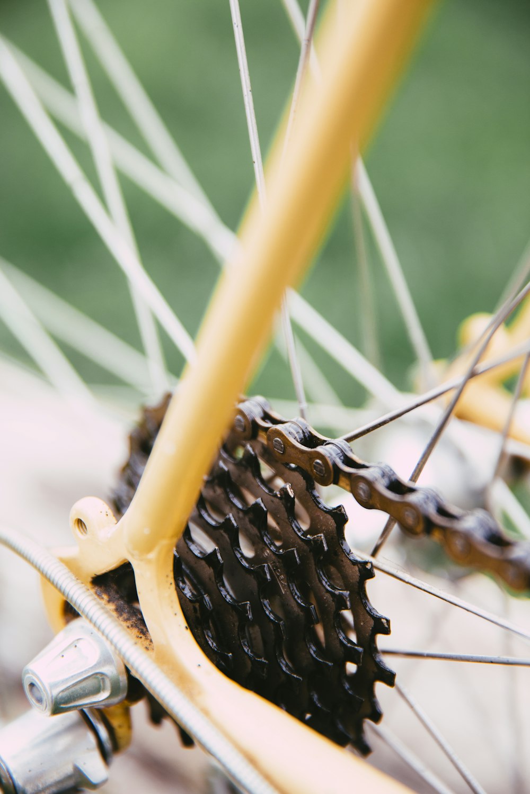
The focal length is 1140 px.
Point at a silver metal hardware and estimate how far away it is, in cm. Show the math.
Position in the image: (74, 673)
Opposite edges: (24, 687), (120, 659)
Span in pixels = √((120 − 24)² + (687 − 659)²) = 100 px
Physical span ≈ 2.5 cm
Depth = focal length × physical span / span in pixels = 1140 × 2.5 / 100 = 28.5 cm
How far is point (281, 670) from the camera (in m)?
0.287
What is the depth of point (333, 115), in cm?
21.1
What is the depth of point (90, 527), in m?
0.288
